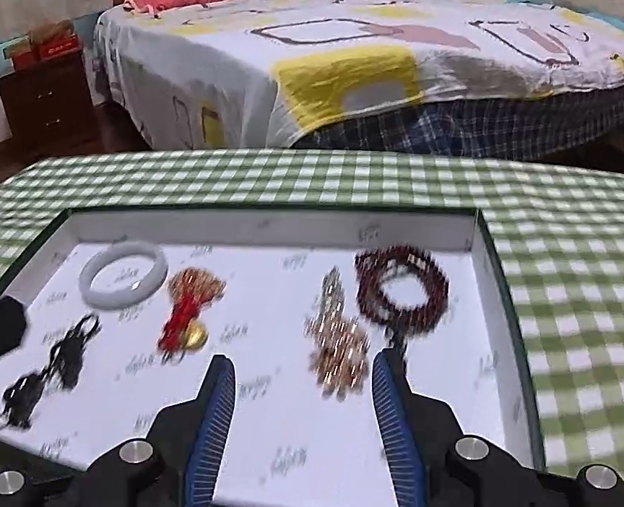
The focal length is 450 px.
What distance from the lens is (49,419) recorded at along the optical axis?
207mm

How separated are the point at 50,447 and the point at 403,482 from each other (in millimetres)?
204

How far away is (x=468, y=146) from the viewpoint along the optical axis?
672mm

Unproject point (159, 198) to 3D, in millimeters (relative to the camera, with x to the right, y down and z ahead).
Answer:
(-156, -56, 435)

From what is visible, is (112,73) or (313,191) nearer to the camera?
(313,191)

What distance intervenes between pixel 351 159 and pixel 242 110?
191 millimetres

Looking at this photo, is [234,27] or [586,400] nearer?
[586,400]

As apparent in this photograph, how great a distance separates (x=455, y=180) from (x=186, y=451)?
1.321 ft

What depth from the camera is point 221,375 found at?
0.10 m

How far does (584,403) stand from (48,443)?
291mm

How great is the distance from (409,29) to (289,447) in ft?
2.42

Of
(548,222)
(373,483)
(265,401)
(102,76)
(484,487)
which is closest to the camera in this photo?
(484,487)

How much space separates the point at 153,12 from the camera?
1.63m

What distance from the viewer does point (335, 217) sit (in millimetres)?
306

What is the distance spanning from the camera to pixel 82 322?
268 millimetres

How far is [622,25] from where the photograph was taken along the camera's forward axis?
1.08 metres

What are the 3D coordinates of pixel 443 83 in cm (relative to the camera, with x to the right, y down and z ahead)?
(19.4, -25.0, 59.9)

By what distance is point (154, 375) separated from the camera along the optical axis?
23.3 cm

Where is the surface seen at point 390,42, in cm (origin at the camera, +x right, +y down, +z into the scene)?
(11.7, -31.2, 59.7)

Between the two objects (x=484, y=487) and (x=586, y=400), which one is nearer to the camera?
(x=484, y=487)

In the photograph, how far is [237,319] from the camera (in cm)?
26.6

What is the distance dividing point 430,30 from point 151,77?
680 mm

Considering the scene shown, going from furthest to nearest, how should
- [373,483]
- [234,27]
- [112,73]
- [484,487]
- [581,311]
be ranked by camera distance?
[112,73] > [234,27] > [581,311] > [373,483] > [484,487]
